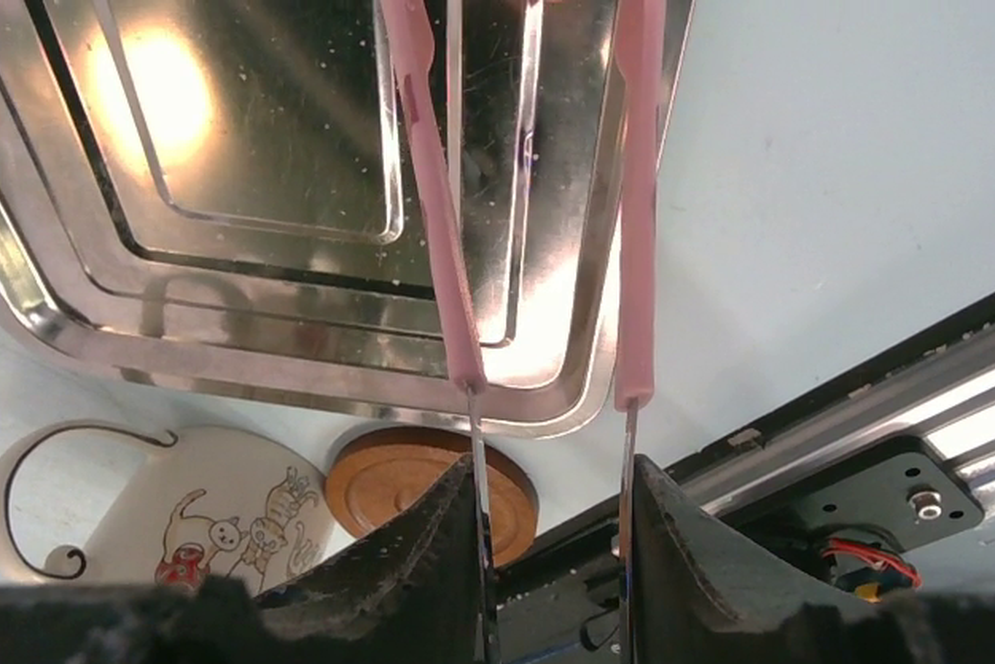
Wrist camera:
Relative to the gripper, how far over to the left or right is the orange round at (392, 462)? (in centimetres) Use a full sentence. The horizontal offset in the image from the tool tip to the orange round at (392, 462) is 7.7 centimetres left.
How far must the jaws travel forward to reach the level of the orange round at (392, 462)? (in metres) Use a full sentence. Along the tool axis, the orange round at (392, 462) sits beyond the tool tip by 0.098 metres.
